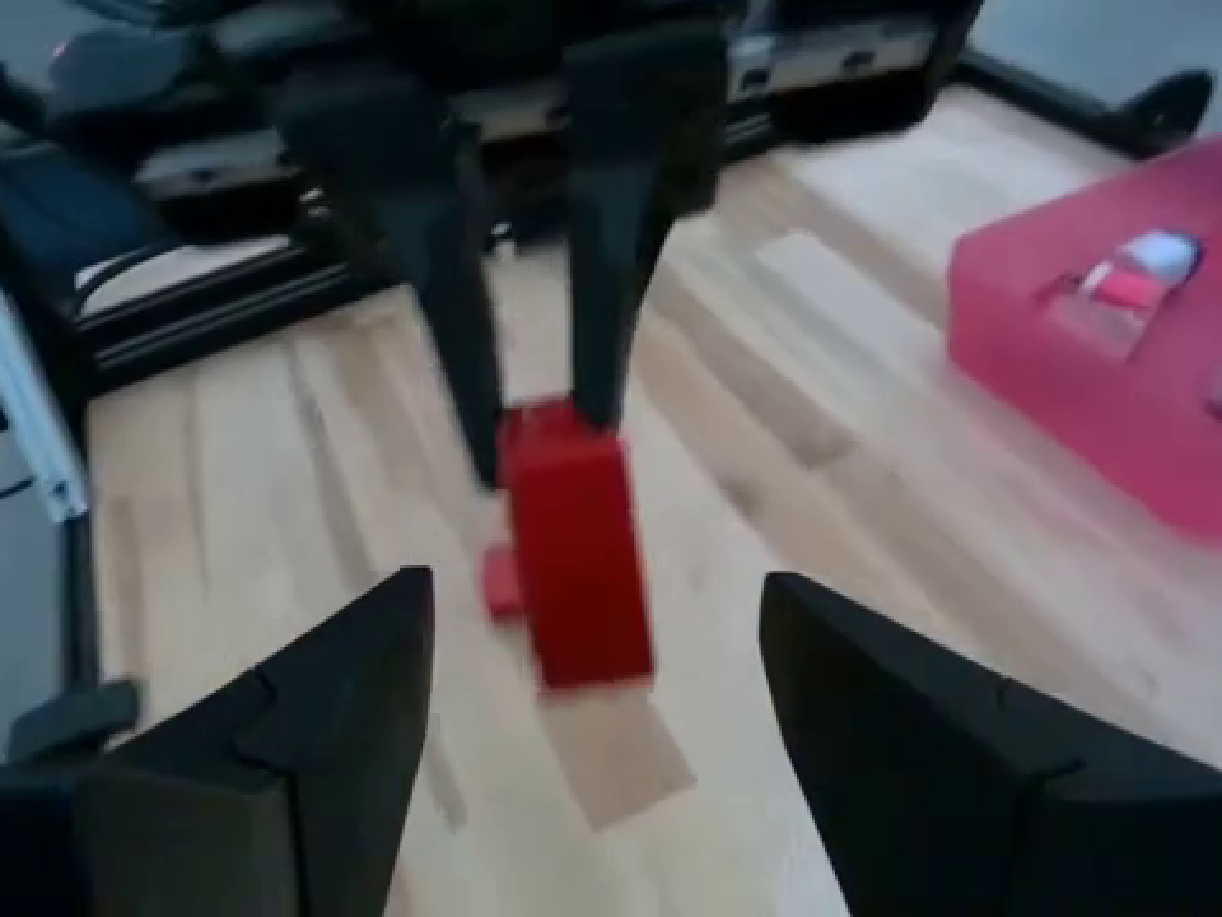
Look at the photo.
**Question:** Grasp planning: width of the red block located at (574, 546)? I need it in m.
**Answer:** 0.021 metres, roughly.

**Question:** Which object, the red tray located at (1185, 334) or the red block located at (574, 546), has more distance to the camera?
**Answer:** The red tray is deeper.

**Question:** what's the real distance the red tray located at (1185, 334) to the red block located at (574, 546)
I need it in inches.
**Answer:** Approximately 18.8 inches.

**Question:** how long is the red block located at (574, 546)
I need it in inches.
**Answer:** Approximately 2.1 inches.

